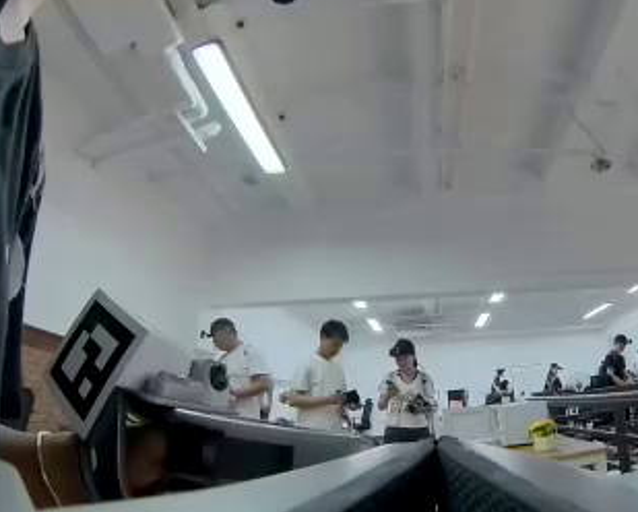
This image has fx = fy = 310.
Prompt: Measure how far the point at (504, 151) and the point at (630, 77) are from each other. Use feet. A rough figure will do. Write numbers in words.
Response: Five feet

Prompt: Is it the case that the point at (440, 186) is closer to the camera than the point at (473, 89)? Answer yes or no.
Response: No

Prompt: The point at (504, 151) is how far from the camera (feet)? A rough figure will do. Write numbers in words.
Response: Nine feet

Prompt: Now find how far the point at (544, 133) is from the point at (240, 219). Use feet. A rough figure will do. Write numbers in words.
Response: Eleven feet

Prompt: Am I right that the point at (240, 219) is closer to the camera than the point at (630, 77), or not? Answer yes or no.
Response: No

Prompt: Tell me how far into the scene the point at (531, 277) sits, measured from the camera. Use feet. A rough figure will do. Write numbers in words.
Response: Eight feet

Prompt: Give the depth of the point at (544, 133) relative to the camera. Use feet. A rough figure will do. Write numbers in words.
Response: Eight feet

